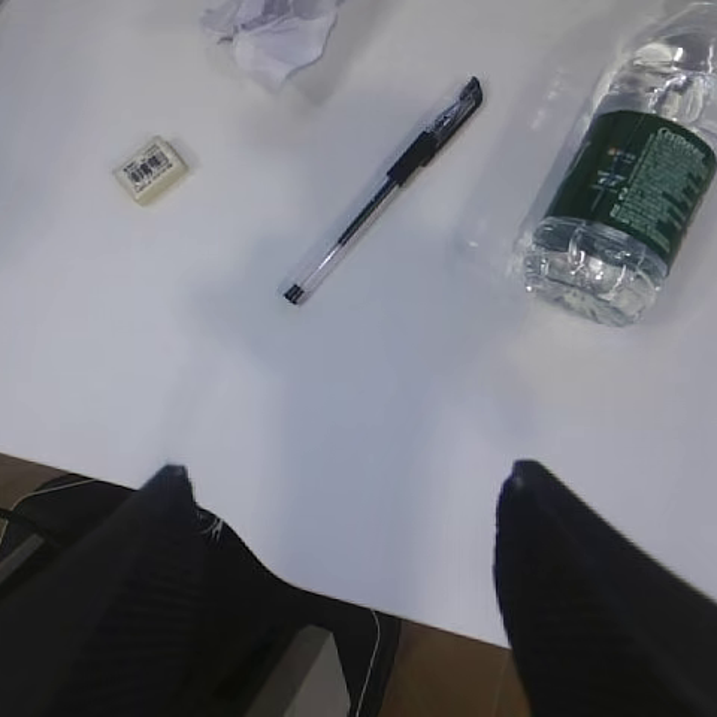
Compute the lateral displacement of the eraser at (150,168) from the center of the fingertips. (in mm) 96 millimeters to the left
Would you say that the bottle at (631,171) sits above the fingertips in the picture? yes
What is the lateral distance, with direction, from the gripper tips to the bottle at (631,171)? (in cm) 12.7 centimeters to the right
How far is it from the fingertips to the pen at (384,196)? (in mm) 276 millimeters
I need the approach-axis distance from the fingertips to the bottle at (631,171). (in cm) 21.0 centimeters
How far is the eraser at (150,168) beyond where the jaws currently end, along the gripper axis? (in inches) 11.5 inches
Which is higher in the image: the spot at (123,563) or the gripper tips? the gripper tips
